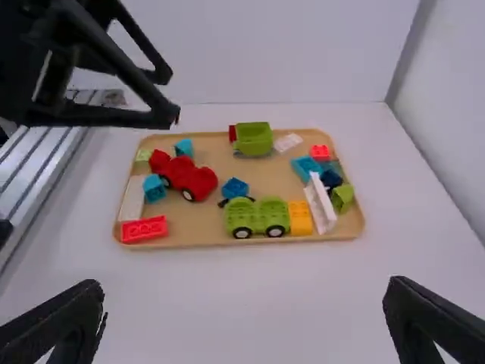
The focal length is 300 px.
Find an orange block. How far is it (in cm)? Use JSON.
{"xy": [301, 218], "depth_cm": 44.2}
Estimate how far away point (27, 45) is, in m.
0.133
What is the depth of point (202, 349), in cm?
33.6
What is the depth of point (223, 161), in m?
0.557
